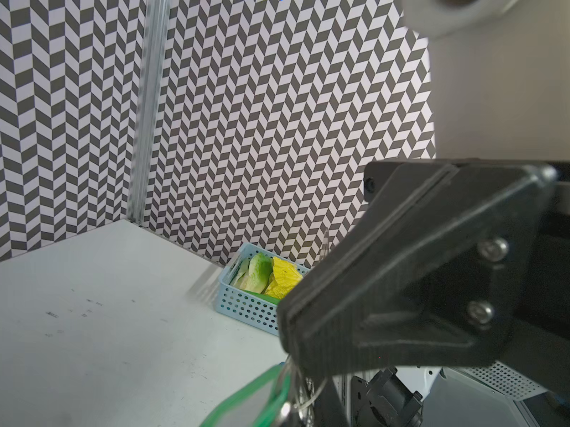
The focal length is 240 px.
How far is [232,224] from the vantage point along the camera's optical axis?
0.70m

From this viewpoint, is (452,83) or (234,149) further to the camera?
(234,149)

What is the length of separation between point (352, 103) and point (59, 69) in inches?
21.96

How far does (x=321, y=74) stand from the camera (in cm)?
55.1

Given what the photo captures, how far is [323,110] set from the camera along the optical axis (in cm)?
57.0

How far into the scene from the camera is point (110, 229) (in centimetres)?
64.3

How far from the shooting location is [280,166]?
24.73 inches

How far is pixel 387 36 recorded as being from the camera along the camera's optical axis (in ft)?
1.66

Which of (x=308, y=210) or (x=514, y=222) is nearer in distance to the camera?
(x=514, y=222)

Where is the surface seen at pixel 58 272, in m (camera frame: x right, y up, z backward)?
(-0.440, -0.110, -0.484)

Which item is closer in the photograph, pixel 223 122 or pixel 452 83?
pixel 452 83

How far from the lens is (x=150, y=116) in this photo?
655 millimetres

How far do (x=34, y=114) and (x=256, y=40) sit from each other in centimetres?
43.6

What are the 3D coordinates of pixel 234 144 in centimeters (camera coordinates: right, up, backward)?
(-12.5, 16.5, -63.9)

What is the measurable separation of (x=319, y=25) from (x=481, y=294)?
60.0 cm

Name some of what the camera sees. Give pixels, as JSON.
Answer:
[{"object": "green key tag", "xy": [247, 404]}]

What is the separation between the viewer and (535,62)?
0.07 m

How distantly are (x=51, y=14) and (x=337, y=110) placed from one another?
51.8 centimetres
